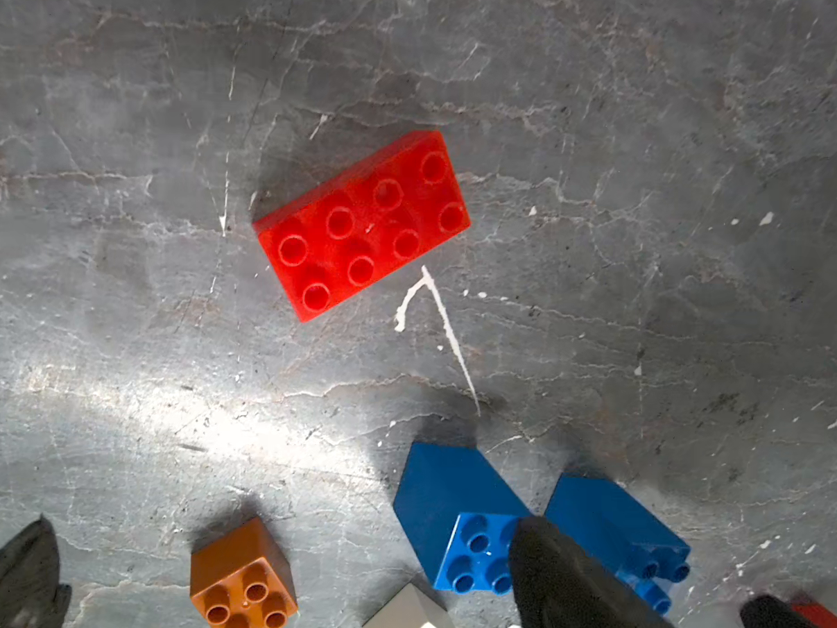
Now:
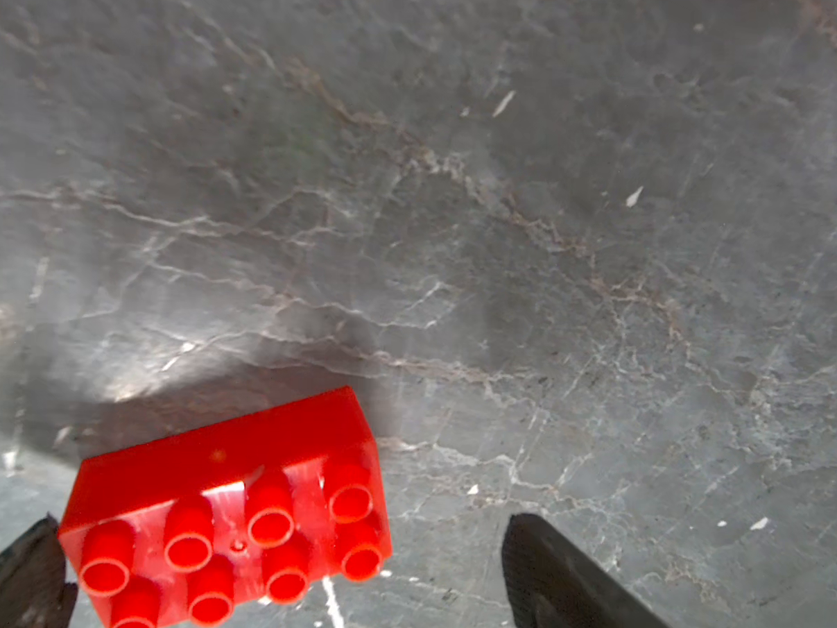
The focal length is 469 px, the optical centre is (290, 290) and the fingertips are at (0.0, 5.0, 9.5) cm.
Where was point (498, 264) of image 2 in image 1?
[513, 22]
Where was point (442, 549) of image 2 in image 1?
[520, 268]
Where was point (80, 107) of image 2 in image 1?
out of view
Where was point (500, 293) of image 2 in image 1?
[519, 44]
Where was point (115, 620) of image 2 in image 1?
[302, 288]
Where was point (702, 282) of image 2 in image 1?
[660, 11]
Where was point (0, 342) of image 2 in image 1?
[212, 131]
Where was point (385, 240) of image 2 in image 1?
[436, 17]
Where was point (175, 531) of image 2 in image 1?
[329, 208]
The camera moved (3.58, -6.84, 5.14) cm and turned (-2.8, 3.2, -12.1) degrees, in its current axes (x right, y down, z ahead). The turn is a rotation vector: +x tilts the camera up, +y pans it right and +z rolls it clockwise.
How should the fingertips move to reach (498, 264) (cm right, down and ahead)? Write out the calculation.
Match in image 1: (513, 22)
Lens distortion: small, but non-square pixels can throw off triangulation
Estimated depth ≈ 10.4 cm
Right of the camera = (x - centre x) · depth / focal length = (498 - 290) · 10.4 / 469 = 4.6 cm
Down from the camera = (y - centre y) · depth / focal length = (264 - 290) · 10.4 / 469 = -0.6 cm
Offset = (right, down, depth) - fingertips = (4.6, -0.6, 10.4) - (0.0, 5.0, 9.5) = (4.6, -5.6, 0.9) cm
Between the fingers? no
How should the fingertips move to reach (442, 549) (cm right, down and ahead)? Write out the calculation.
Match in image 1: (520, 268)
Lens distortion: small
Without the rotation = (520, 268) rotated by (2.8, -3.2, 12.1) degrees = (491, 291)
Disparity in y = 291 - 549 = -258 px
Pixels from centre = 291 - 290 = 1 px
Depth = (focal length · move down - pixels from centre · move ahead) / disparity = (469 · (-6.84) - 1 · 5.14) / (-258) = (-3207.96 - 5.14) / (-258) = -3213.1 / (-258) = 12.5 cm
Right of the camera ≈ 4.1 cm
Down from the camera ≈ 6.5 cm
Offset = (right, down, depth) - fingertips = (4.1, 6.5, 12.5) - (0.0, 5.0, 9.5) = (4.1, 1.5, 3.0) cm
Between the fingers? no
